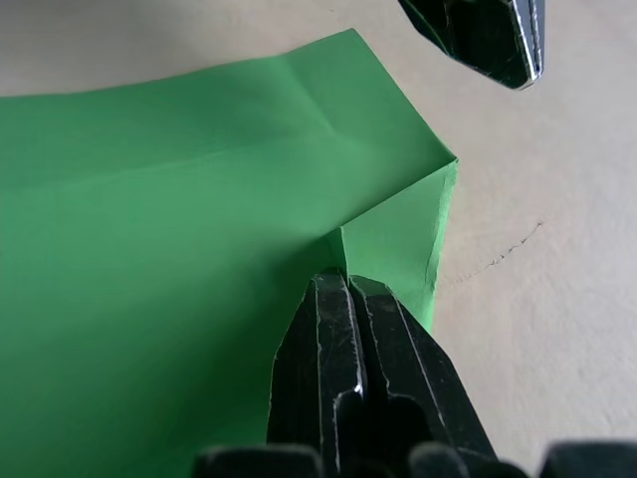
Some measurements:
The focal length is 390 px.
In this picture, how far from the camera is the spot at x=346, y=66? 14.9cm
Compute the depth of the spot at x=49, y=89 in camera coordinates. 12.6cm
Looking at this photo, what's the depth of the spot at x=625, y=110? 17.7cm
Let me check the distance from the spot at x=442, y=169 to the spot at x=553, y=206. 4.5cm
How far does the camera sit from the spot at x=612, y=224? 14.2cm
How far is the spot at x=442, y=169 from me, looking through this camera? 13.4cm
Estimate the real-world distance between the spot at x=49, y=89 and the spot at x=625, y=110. 23.7cm
